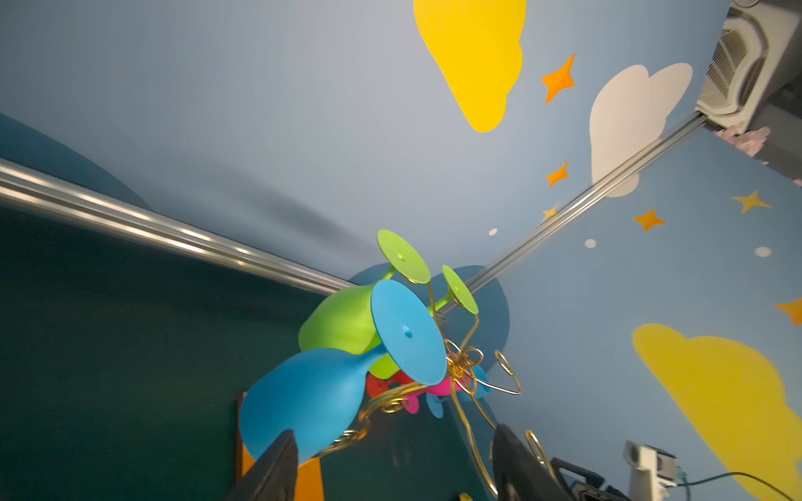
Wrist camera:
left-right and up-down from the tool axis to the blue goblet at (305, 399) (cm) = left by 6.6 and down by 8.3
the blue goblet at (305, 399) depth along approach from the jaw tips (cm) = 9.2
